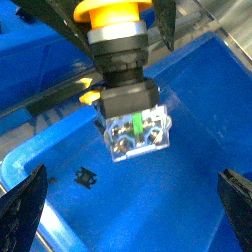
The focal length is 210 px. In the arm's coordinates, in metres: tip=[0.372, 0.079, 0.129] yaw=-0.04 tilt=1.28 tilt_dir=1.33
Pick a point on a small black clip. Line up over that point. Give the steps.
Small black clip: at (85, 178)
Where the gripper would land: (53, 223)
Offset right in the image ≈ 0.084 m
Offset up in the image ≈ 0.116 m
Image right, in the arm's axes = (cos(yaw), sin(yaw)) = (cos(-0.04), sin(-0.04)) = (0.999, -0.040)
Image up, in the arm's axes = (-sin(yaw), cos(yaw)) = (0.040, 0.999)
Move = offset right × image right + offset up × image up = 0.084 × (0.999, -0.040) + 0.116 × (0.040, 0.999) = (0.089, 0.113) m
New position = tip + move = (0.372, 0.079) + (0.089, 0.113) = (0.461, 0.192) m
Length of the move = √(0.089² + 0.113²) = 0.144 m
Lined up to begin with (within 0.02 m)? 0.144 ≥ 0.02, so no
